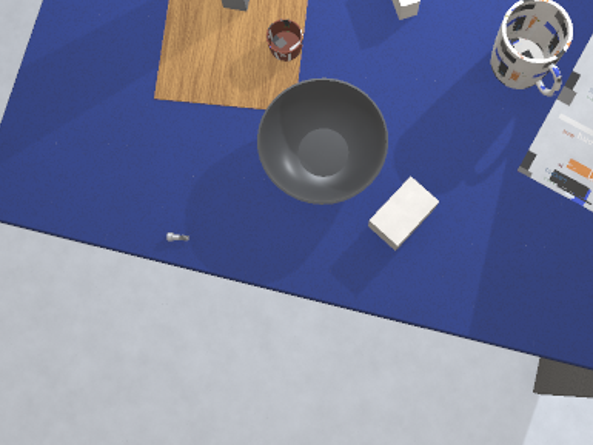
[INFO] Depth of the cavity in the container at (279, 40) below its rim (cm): 3.3
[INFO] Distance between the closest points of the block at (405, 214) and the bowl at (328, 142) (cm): 3.5
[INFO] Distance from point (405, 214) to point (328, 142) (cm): 16.6
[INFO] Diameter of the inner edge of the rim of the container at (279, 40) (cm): 5.1
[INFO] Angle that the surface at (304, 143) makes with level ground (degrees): 3
